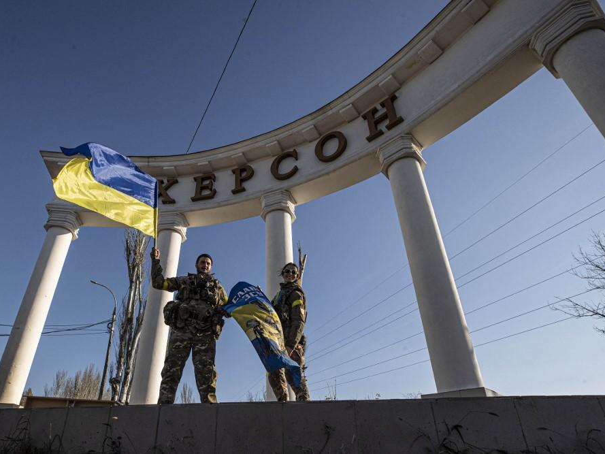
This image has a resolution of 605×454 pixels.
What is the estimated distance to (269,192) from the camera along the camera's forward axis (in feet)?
38.7

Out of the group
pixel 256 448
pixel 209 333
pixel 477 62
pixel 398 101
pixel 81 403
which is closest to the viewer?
pixel 256 448

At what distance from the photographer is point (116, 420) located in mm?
3847

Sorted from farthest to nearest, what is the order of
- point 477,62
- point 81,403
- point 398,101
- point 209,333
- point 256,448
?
point 398,101, point 477,62, point 81,403, point 209,333, point 256,448

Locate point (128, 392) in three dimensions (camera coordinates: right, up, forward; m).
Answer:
(-9.28, -8.83, 19.18)

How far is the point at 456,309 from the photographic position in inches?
295

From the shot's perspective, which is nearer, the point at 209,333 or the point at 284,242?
the point at 209,333

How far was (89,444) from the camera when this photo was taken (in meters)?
3.76

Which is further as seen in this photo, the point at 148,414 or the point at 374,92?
the point at 374,92

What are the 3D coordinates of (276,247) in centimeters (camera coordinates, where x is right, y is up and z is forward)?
(-76, -59, 1057)

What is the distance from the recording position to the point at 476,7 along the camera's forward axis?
925cm

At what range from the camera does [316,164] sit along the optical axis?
461 inches

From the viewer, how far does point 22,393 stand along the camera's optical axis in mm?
9516

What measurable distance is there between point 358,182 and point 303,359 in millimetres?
6943

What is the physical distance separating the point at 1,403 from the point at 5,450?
271 inches

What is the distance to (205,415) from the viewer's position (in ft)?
12.5

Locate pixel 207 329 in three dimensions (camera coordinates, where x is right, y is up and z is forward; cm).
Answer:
(-143, -152, 539)

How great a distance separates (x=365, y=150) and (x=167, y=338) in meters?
8.03

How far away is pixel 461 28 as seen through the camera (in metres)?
9.65

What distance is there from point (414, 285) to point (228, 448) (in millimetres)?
5617

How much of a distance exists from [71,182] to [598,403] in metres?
8.39

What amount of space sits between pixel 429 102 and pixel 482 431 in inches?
330
